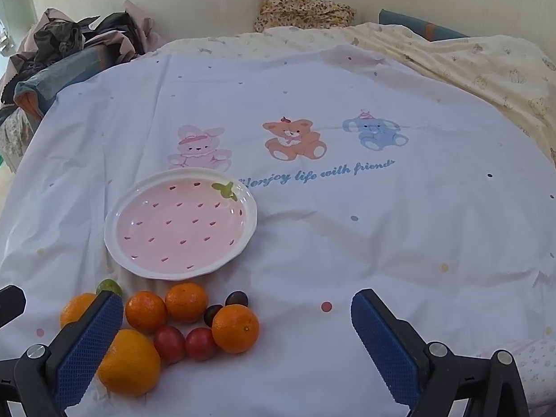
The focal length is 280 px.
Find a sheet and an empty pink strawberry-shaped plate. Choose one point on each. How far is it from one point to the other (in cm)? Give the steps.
Sheet: pixel (338, 229), depth ≈ 31.9 cm
Empty pink strawberry-shaped plate: pixel (123, 251), depth ≈ 31.6 cm
Offset in the image plane ≈ 26.4 cm
Depth offset = 31.9 - 31.6 = 0.3 cm
Distance = sqrt(offset in the image plane^2 + depth offset^2) = sqrt(26.4^2 + 0.3^2) = 26.4 cm
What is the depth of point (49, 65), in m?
0.669
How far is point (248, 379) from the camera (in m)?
0.209
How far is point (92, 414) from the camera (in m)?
0.176
